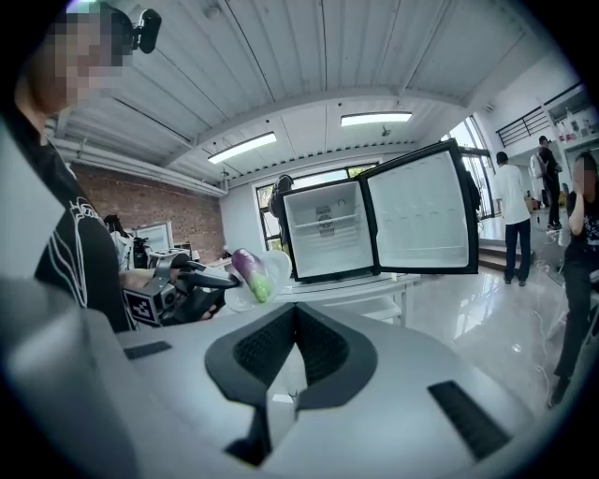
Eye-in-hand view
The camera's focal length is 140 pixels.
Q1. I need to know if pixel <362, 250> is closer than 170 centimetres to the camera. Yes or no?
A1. yes

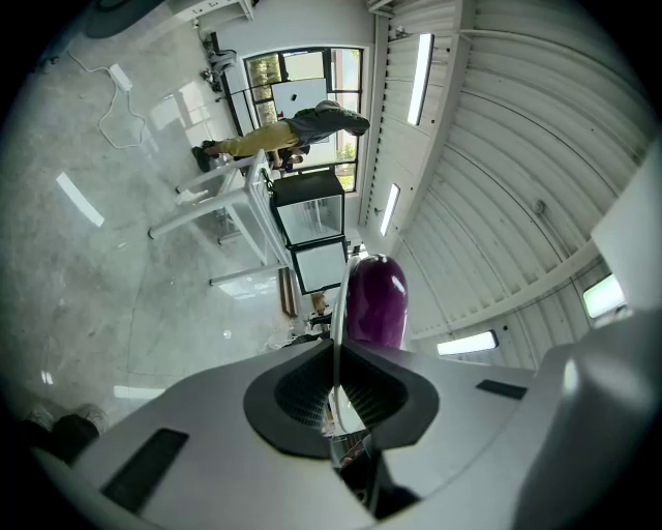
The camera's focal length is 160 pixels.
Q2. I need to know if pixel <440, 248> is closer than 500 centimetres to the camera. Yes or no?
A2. yes

